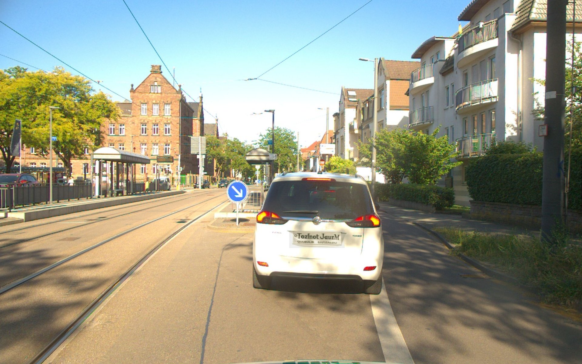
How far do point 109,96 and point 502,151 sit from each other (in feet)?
158

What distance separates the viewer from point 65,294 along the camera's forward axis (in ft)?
21.7

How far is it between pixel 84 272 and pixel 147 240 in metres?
4.26

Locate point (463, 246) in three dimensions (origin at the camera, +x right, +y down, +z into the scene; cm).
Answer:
(379, 144, 1106)

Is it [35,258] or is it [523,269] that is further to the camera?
[35,258]

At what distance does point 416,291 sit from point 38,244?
9.05m

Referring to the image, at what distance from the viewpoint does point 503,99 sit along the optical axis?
25.2 meters

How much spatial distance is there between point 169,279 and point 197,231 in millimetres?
7053

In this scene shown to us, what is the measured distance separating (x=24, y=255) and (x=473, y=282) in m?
8.58

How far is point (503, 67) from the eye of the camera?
2524 centimetres

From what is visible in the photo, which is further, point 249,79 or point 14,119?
point 14,119

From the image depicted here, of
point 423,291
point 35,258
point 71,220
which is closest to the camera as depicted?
point 423,291

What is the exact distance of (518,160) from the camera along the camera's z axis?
51.7 feet

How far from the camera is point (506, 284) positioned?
776cm

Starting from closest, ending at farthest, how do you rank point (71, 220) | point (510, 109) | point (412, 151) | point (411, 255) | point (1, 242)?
point (411, 255) → point (1, 242) → point (71, 220) → point (510, 109) → point (412, 151)

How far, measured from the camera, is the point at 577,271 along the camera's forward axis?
22.2 ft

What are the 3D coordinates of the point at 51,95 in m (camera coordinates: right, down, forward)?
(-28.20, -9.20, 56.40)

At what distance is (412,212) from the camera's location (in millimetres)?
23943

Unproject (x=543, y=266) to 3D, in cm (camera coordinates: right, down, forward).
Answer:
(400, 134, 791)

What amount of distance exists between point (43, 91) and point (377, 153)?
122 feet

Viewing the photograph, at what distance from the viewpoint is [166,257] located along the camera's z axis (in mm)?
9644

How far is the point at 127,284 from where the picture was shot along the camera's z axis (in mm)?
7366

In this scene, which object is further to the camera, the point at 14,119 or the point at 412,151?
the point at 14,119
